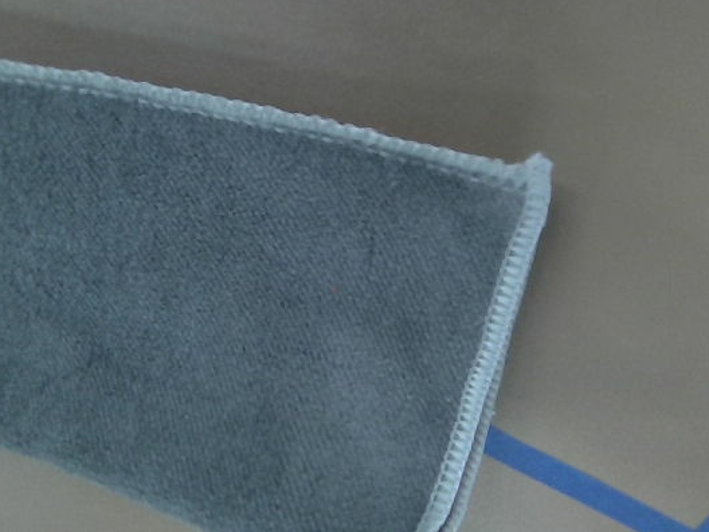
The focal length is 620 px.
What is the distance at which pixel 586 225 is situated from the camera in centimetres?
16.2

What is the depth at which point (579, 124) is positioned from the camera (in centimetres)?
15.5

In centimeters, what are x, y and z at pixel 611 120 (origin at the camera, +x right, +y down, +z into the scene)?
(6.3, -3.6, 15.4)

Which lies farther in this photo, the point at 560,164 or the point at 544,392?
the point at 544,392

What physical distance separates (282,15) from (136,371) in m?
0.11

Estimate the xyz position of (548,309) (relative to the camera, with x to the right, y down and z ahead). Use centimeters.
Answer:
(5.3, 1.2, 17.1)

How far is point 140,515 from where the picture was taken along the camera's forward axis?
0.740 feet

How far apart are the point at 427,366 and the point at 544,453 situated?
0.176 feet

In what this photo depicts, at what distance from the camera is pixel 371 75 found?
0.522 feet

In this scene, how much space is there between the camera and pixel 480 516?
19.5cm

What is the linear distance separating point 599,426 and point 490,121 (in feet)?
0.30

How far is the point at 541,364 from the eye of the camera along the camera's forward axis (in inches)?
6.94

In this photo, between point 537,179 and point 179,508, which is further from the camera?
point 179,508

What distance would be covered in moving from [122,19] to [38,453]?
12.8 cm

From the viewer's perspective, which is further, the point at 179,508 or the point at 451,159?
the point at 179,508

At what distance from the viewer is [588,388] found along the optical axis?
17.7 cm

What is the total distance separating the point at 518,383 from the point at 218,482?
89 mm

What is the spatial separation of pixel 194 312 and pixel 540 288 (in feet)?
0.31

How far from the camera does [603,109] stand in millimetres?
153

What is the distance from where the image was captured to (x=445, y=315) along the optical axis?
16.0cm

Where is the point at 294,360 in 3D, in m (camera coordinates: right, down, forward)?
(-0.016, 0.026, 0.167)
